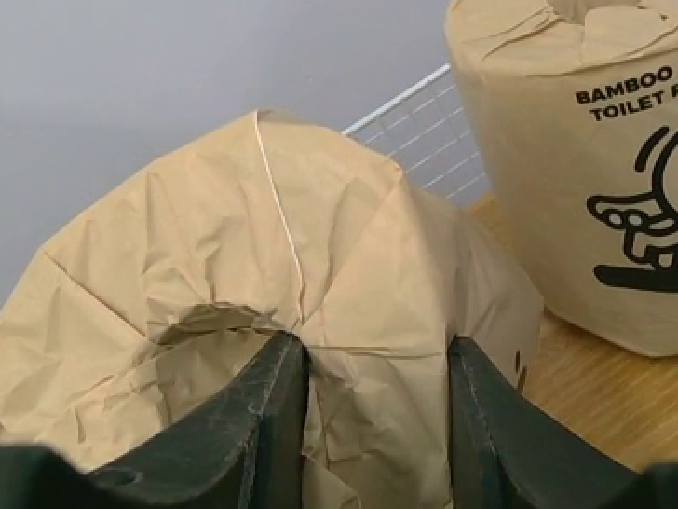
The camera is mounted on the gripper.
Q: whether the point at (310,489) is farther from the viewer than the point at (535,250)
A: No.
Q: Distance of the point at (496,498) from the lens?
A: 6.5 centimeters.
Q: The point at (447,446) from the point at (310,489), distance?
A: 2.6 centimeters.
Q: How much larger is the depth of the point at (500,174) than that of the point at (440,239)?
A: 8.8 centimeters.
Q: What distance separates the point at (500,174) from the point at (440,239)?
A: 9.6 centimeters.
